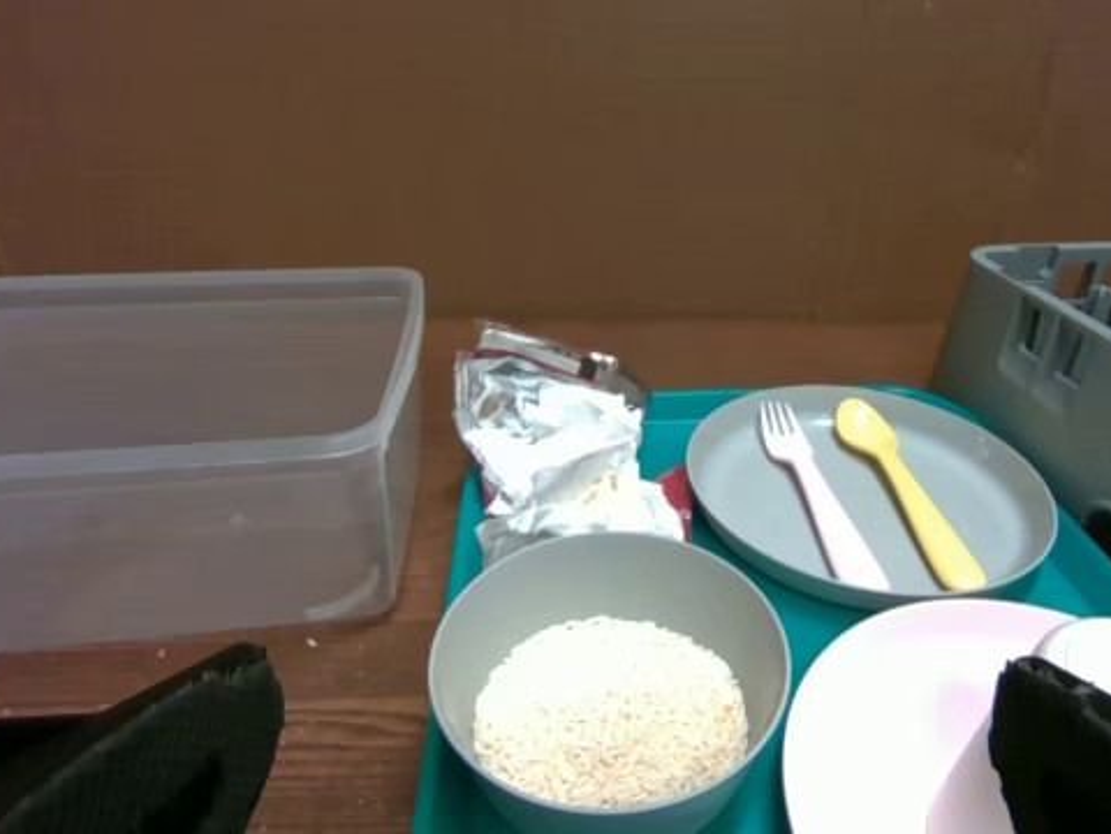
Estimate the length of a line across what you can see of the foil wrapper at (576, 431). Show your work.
True size ≈ 8.6 cm
Edge pixels: (473, 452), (641, 419)
Size in pixels = sqrt((641 - 473)^2 + (452 - 419)^2) = 171 px
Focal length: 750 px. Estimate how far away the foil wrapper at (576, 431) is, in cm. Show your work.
Distance = focal length * true size / size in pixels = 750 * 8.6 / 171 = 37.7 cm
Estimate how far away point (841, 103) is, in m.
0.552
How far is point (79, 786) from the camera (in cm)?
6.2
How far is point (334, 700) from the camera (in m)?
0.288
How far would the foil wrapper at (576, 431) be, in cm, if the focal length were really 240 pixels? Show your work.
Distance = focal length * true size / size in pixels = 240 * 8.6 / 171 = 12.1 cm
